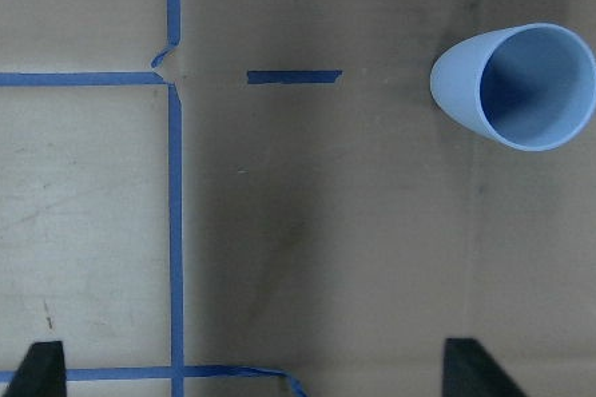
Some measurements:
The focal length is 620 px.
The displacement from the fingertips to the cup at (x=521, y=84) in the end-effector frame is 0.217 meters to the right, 0.055 meters up and 0.300 meters forward.
